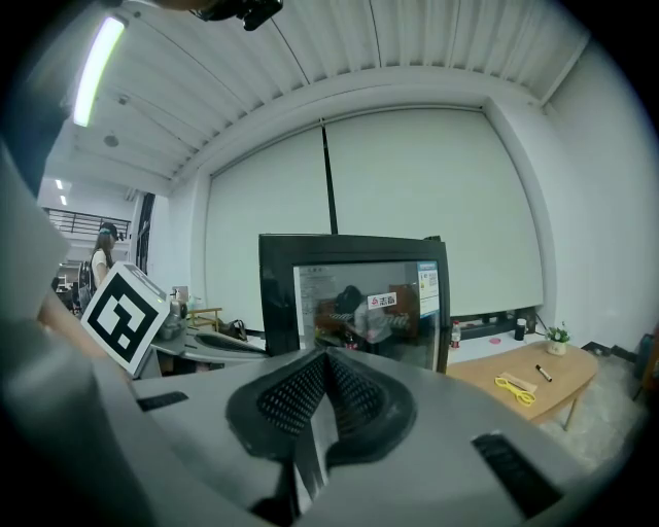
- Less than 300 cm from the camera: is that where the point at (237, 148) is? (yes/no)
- yes
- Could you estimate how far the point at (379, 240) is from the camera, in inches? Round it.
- approx. 9 in
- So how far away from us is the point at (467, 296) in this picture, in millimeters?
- approx. 929 mm
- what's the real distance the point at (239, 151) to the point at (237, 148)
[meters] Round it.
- approx. 0.05 m
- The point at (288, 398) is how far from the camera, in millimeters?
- approx. 63 mm
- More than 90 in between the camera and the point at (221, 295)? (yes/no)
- no
